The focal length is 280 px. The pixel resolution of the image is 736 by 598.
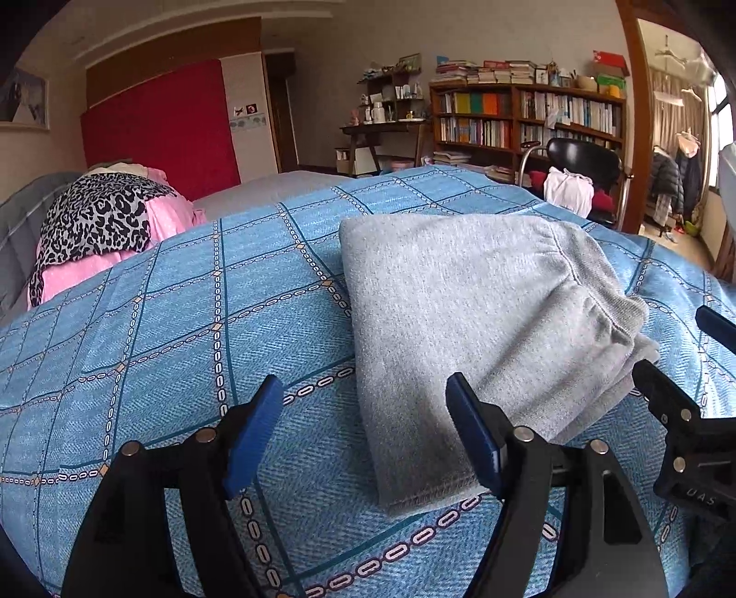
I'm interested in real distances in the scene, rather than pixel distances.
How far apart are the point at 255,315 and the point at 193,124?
10.842 feet

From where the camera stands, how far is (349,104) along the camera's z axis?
3.012m

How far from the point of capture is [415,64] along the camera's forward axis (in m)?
2.028

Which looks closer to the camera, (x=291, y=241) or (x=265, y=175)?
(x=291, y=241)

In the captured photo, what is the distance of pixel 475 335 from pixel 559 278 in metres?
0.105

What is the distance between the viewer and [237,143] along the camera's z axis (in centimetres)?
283.6

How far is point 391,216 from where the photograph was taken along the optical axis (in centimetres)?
26.3

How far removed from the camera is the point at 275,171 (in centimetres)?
333.9

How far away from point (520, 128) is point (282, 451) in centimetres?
221.9

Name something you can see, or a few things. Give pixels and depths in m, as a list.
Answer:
- grey sweatpants (468, 303): 0.192 m
- blue checked bedspread (183, 322): 0.277 m

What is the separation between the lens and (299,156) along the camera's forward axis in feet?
15.436

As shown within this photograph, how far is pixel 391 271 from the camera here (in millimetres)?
204

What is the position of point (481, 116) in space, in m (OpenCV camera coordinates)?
(0.900, -1.447, 1.712)

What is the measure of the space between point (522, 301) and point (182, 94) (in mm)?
3616

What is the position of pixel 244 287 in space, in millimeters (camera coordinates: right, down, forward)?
(-149, -19, 324)

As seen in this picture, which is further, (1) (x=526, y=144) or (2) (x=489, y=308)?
(1) (x=526, y=144)

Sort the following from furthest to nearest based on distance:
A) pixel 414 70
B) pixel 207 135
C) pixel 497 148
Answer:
pixel 207 135 > pixel 414 70 > pixel 497 148

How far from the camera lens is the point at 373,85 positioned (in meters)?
2.561
